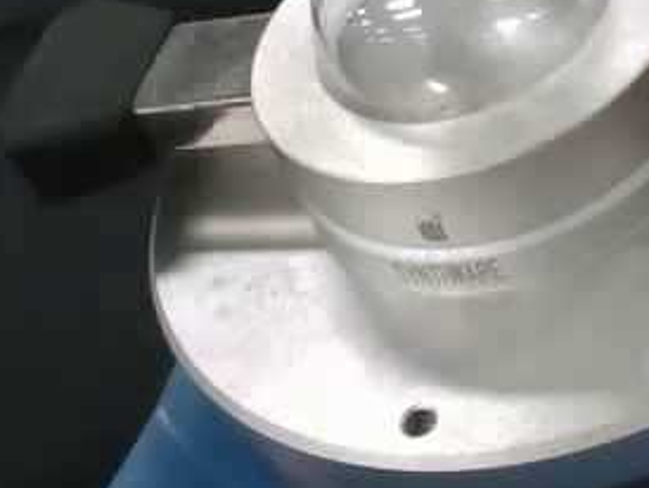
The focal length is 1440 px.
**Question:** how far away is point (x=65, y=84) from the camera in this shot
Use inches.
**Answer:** 11.6 inches.

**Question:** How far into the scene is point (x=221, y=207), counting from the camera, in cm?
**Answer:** 28.7 centimeters.

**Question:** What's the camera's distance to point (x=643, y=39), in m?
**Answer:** 0.237 meters.

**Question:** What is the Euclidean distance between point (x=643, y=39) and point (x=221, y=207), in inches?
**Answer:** 3.6 inches.

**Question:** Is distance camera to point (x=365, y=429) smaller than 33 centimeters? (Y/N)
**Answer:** Y.

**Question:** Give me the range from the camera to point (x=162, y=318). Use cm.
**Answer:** 27.9 centimeters.

